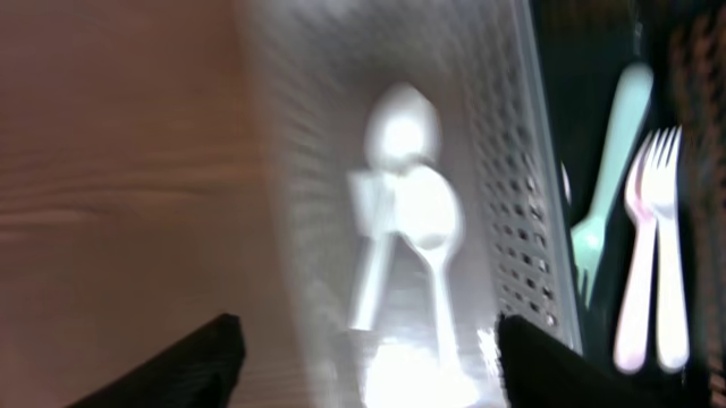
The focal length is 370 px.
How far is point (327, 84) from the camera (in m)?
0.270
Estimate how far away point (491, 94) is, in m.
0.266
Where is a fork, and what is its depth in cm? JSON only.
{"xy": [631, 334], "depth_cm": 26.0}
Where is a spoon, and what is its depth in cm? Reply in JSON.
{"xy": [402, 132], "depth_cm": 26.9}
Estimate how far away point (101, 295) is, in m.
0.281
